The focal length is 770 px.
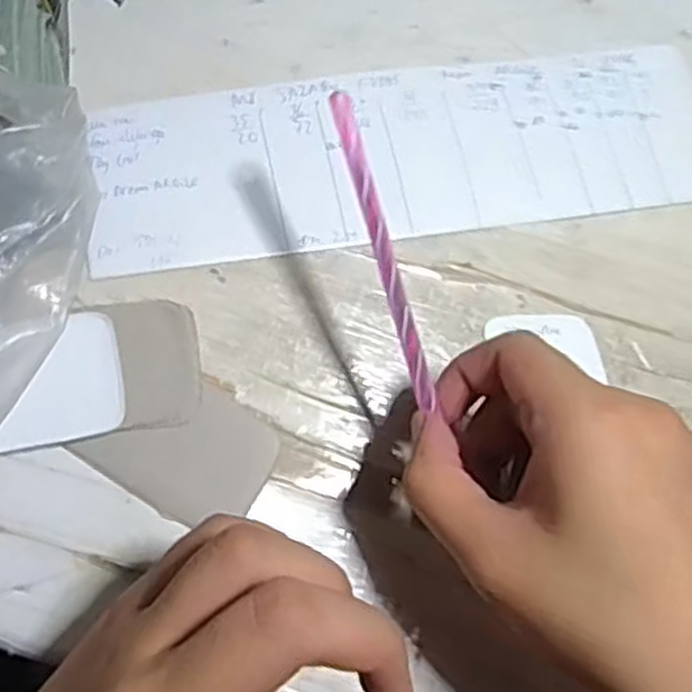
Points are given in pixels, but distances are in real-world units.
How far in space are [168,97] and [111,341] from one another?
0.13m

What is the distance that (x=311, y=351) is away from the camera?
35.4 cm

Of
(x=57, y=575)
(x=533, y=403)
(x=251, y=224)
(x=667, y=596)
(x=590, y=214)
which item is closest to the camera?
(x=667, y=596)

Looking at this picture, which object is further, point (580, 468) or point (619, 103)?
point (619, 103)

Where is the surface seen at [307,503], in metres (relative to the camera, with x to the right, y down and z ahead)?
(-0.019, 0.063, 0.335)

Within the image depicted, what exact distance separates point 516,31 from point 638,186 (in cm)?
10.3

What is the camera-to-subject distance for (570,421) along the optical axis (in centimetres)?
26.4

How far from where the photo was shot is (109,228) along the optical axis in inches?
13.52

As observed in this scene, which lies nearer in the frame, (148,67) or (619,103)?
(148,67)

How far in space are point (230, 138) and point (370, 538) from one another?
0.19m

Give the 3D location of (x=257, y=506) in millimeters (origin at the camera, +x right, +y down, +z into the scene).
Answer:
(-39, 64, 329)

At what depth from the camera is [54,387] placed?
1.036ft

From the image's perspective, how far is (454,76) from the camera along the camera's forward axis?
1.312ft

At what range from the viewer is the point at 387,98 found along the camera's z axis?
386 mm

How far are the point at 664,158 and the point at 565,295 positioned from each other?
0.301 feet

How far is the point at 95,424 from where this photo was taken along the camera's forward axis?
316 millimetres

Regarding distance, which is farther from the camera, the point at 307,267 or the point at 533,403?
the point at 307,267

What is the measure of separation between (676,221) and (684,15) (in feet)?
0.42

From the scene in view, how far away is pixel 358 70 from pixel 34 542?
271 mm

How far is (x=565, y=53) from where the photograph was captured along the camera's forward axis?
0.42m

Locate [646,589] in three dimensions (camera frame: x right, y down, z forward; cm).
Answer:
(8.0, 6.5, 24.9)

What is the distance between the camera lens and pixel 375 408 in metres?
0.35

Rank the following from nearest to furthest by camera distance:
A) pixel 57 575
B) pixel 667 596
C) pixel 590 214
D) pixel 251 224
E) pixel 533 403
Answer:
pixel 667 596 → pixel 533 403 → pixel 57 575 → pixel 251 224 → pixel 590 214
